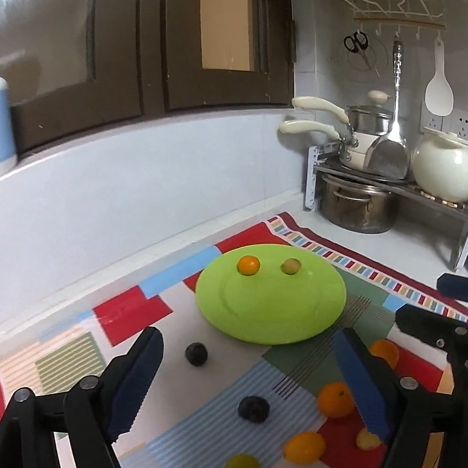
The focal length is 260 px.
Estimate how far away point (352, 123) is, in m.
0.480
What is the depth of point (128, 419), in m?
0.069
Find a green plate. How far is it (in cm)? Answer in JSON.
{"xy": [269, 307], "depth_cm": 36.3}
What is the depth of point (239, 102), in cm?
47.3
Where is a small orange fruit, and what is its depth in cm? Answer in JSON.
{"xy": [335, 399], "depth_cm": 21.5}
